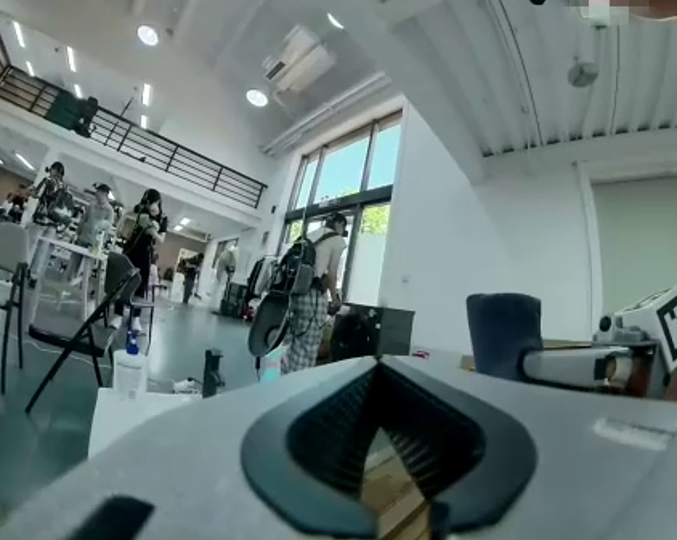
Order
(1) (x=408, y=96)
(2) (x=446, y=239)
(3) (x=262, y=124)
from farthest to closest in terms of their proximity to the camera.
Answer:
(3) (x=262, y=124) → (2) (x=446, y=239) → (1) (x=408, y=96)

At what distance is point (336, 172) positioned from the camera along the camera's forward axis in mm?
4944

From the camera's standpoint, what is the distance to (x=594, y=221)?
143.8 cm

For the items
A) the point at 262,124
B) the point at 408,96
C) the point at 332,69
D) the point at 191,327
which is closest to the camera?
the point at 408,96

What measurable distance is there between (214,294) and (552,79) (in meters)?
7.139

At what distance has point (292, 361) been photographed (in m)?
1.740

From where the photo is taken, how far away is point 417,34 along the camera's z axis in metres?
1.111

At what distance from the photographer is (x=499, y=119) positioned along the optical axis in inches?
65.16

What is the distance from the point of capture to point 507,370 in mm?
185

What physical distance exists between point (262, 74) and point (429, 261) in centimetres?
601.8

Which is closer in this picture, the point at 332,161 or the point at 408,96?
the point at 408,96

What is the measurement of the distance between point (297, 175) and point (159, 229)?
4.049m

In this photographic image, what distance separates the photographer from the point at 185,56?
4292 millimetres

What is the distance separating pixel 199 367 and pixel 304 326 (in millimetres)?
1281

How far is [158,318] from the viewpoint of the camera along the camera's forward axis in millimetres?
3484

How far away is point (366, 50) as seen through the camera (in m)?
1.165

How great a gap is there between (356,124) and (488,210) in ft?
11.846

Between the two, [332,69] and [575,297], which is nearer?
[575,297]

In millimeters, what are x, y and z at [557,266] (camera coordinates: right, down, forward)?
(1967, 23, 1684)

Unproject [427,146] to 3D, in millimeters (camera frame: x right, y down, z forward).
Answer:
(1217, -1716, 2943)

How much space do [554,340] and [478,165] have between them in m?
1.896

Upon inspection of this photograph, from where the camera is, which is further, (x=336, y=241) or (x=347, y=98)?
(x=347, y=98)

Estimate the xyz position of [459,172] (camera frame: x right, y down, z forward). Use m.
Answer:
(1.452, -1.174, 2.539)
